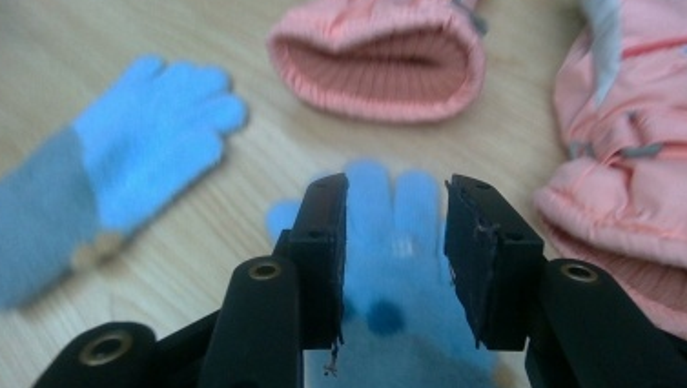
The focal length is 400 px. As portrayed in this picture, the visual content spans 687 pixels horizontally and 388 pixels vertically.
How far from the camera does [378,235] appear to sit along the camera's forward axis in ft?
0.529

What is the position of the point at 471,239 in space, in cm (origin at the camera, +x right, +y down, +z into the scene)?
(2.8, 1.0, 8.5)

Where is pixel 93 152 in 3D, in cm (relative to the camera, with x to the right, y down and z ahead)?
(-11.1, -1.9, 18.0)

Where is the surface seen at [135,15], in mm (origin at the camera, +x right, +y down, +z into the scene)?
(-128, -110, 246)

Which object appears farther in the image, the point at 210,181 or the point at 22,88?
the point at 22,88

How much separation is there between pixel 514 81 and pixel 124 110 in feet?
0.657

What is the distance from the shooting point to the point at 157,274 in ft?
0.540

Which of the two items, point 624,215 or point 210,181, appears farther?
point 210,181

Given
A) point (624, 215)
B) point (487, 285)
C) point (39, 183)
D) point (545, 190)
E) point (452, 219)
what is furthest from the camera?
point (39, 183)

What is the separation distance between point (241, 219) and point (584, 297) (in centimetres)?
14.1

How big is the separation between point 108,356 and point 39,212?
0.139 m

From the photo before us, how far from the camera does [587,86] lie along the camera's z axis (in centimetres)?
17.0

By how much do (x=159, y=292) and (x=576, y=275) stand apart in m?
0.150

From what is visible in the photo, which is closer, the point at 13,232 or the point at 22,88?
the point at 13,232

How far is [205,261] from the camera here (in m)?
0.166

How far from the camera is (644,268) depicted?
141mm

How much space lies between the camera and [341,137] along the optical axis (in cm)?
19.5

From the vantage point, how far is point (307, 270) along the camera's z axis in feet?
0.253

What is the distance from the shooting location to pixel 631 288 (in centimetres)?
14.6

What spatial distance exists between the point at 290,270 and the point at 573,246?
131 millimetres

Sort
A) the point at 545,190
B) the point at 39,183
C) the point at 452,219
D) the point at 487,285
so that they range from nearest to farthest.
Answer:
the point at 487,285
the point at 452,219
the point at 545,190
the point at 39,183

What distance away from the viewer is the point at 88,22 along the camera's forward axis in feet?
0.800

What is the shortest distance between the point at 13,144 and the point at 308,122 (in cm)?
14.7
